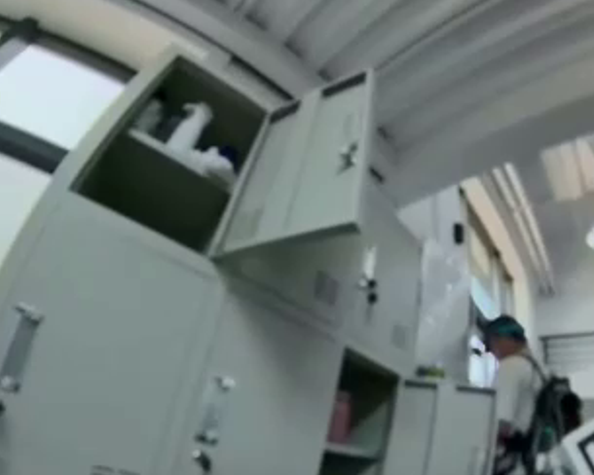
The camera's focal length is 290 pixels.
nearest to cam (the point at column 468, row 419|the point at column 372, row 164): point at column 468, row 419
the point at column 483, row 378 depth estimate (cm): 319
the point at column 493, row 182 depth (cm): 434
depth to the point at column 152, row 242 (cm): 43
